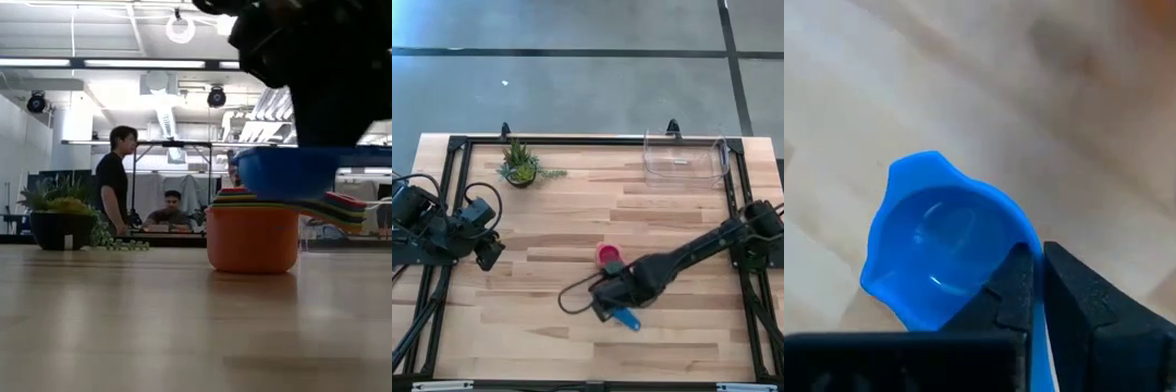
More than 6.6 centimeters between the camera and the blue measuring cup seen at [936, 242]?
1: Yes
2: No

1

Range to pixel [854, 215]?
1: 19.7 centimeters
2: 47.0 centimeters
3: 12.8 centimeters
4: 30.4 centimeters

1

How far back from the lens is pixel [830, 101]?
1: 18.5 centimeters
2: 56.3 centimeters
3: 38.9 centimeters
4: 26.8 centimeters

1

